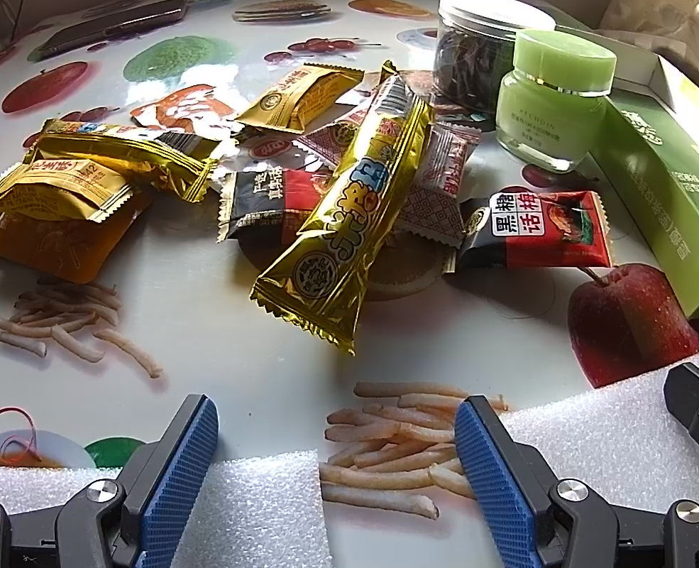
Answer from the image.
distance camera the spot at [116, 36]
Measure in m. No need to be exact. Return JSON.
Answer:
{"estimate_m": 0.33}
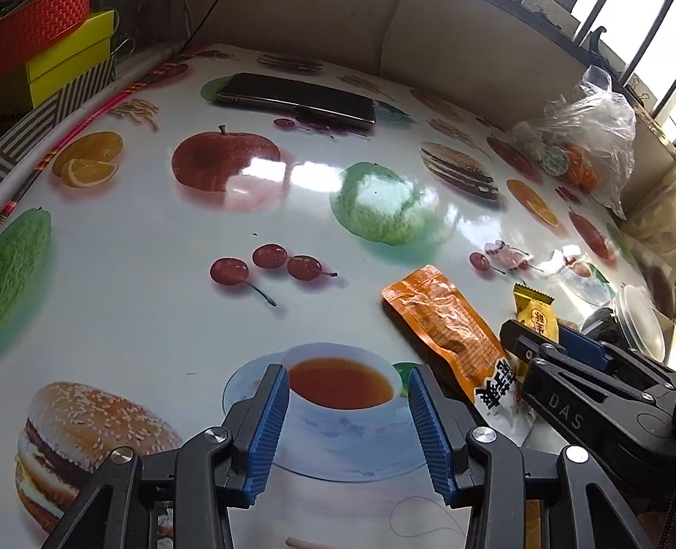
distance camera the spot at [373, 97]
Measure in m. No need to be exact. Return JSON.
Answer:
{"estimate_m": 0.36}
